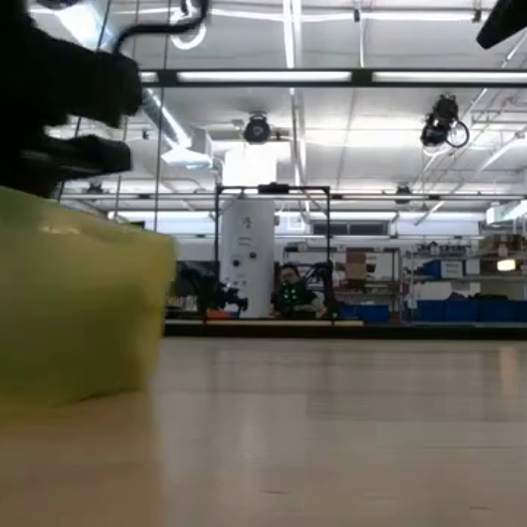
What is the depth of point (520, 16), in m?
0.280
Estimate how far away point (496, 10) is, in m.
0.320
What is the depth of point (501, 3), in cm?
31.9
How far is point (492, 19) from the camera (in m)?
0.321
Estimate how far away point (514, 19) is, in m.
0.282
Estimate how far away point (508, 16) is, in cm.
28.2
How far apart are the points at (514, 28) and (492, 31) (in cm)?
4.3
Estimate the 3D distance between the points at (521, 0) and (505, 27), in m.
0.015
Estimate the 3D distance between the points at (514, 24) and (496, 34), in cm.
4.3
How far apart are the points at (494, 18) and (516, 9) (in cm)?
4.5
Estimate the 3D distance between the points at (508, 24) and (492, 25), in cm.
4.3
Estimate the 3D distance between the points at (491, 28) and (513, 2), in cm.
4.5
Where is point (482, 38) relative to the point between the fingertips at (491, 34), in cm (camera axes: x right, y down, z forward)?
0.1, -0.6, 1.8
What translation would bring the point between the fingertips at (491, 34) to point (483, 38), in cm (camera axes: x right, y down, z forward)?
0.2, -0.6, 1.8
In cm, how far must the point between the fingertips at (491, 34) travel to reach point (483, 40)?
1.9
